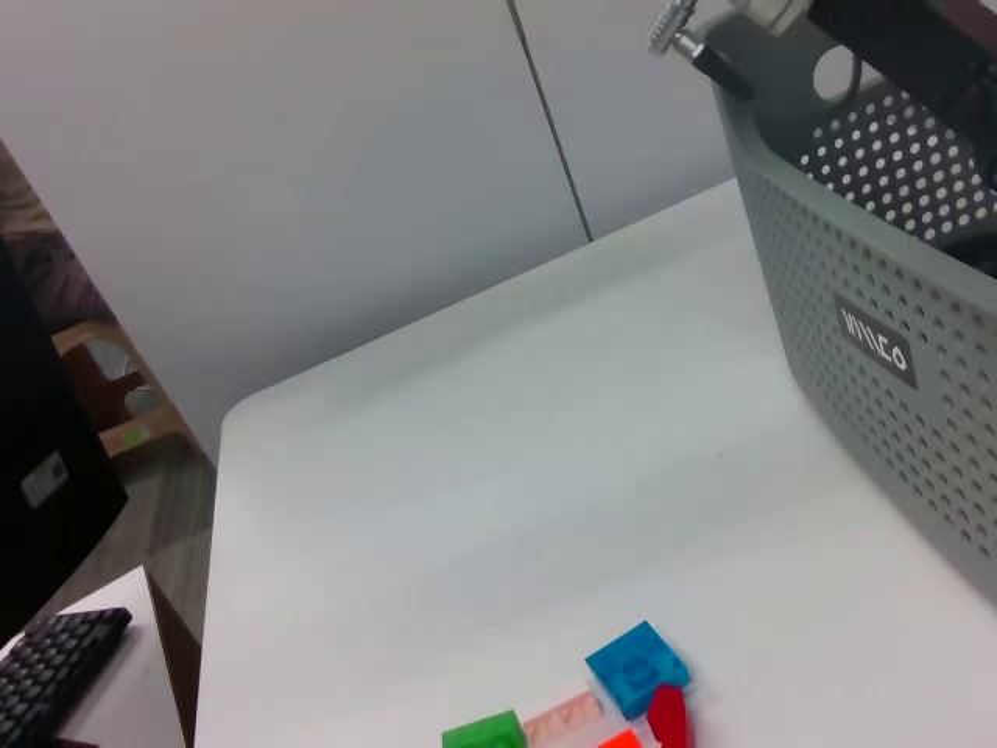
**the blue block seen at (634, 663) how wide
[centimeters]**
3.1

